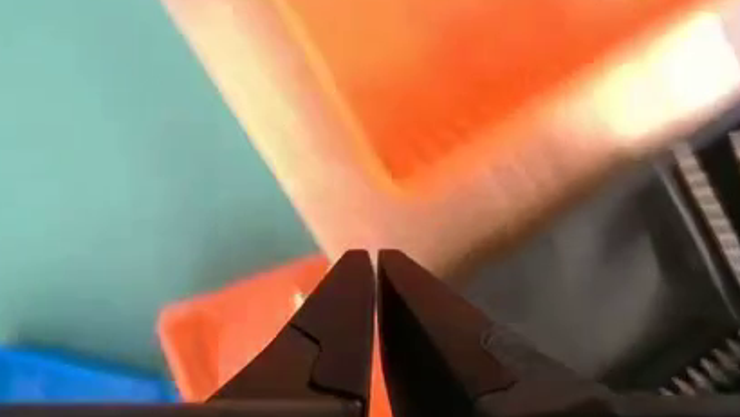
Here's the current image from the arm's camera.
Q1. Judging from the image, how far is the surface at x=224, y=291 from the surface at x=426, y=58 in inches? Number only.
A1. 8.3

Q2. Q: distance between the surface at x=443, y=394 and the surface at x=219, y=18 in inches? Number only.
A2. 7.0

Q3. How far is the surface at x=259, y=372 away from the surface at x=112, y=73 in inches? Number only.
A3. 12.8

